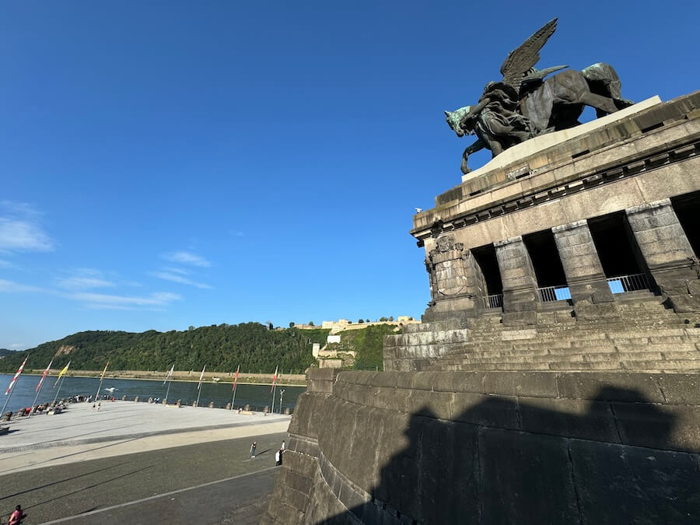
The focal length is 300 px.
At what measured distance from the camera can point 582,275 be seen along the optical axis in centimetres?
1101

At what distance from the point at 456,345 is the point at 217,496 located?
11.3 meters

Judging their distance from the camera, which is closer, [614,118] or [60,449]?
[614,118]

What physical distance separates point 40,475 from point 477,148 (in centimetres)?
3062

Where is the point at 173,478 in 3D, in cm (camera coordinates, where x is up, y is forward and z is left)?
(-1035, 1413, 847)

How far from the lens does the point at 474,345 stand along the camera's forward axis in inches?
400

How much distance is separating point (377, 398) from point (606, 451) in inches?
136

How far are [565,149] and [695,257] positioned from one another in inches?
249

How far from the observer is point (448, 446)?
12.2 ft

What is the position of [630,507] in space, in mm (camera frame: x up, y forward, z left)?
(-2010, 2422, -2300)

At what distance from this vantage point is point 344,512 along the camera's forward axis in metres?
4.98

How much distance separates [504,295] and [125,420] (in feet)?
123

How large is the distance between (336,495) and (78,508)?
1212 centimetres

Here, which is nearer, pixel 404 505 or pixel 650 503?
pixel 650 503

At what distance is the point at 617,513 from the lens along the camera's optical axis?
245cm

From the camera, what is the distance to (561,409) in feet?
10.3

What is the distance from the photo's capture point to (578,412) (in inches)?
119

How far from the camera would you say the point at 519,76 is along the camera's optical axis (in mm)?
16781

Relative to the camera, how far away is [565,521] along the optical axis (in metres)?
2.61

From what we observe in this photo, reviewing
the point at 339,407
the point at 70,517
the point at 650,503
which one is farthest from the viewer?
the point at 70,517

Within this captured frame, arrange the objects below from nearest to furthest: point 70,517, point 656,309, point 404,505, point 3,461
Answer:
point 404,505
point 656,309
point 70,517
point 3,461

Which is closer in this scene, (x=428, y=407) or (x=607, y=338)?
(x=428, y=407)

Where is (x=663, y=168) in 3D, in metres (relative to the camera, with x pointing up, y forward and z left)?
(3.19, 10.02, -10.65)
